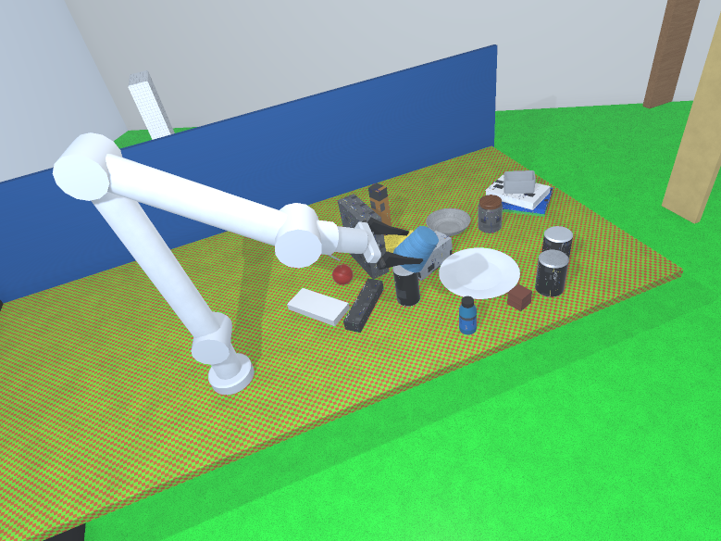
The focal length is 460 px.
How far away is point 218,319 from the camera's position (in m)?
1.103

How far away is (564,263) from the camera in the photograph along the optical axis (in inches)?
46.50

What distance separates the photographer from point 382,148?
70.48 inches

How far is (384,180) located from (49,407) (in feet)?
4.380

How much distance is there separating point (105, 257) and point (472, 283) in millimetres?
1272

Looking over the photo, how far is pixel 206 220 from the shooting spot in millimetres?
828

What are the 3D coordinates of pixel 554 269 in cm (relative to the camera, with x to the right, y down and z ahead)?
(49.5, -0.4, 118.2)

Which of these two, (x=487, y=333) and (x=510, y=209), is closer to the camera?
(x=487, y=333)

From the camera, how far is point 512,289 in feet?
4.041

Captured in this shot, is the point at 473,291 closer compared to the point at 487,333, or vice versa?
the point at 487,333

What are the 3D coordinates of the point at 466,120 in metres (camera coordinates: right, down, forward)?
(0.420, -0.594, 1.849)

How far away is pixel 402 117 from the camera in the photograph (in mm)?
1744

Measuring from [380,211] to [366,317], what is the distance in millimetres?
386

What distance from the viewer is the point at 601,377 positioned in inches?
69.57

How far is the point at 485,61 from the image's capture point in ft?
5.689

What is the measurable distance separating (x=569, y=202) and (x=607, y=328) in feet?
2.247

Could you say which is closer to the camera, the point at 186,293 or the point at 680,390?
the point at 186,293

